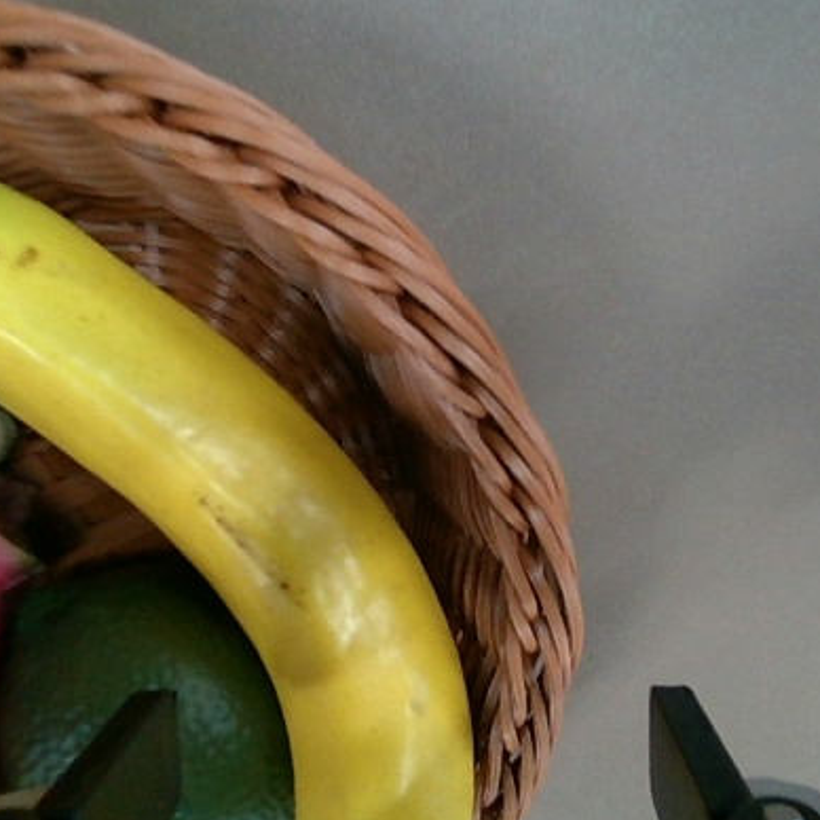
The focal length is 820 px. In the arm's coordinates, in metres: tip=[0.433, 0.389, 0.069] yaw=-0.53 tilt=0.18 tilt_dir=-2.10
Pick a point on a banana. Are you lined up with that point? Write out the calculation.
Banana: at (210, 468)
Going straight down, the gripper lands at: (414, 704)
Error right in the image ≈ -0.036 m
Error up in the image ≈ 0.051 m
Image right, in the arm's axes = (cos(yaw), sin(yaw)) = (cos(-0.53), sin(-0.53)) = (0.863, -0.506)
Image up, in the arm's axes = (-sin(yaw), cos(yaw)) = (0.506, 0.863)
Move = error right × image right + error up × image up = -0.036 × (0.863, -0.506) + 0.051 × (0.506, 0.863) = (-0.005, 0.062) m
Target = tip + move = (0.433, 0.389) + (-0.005, 0.062) = (0.428, 0.451) m
Length of the move = √((-0.005)² + 0.062²) = 0.062 m
Lined up (within 0.02 m)? 0.062 ≥ 0.02, so no
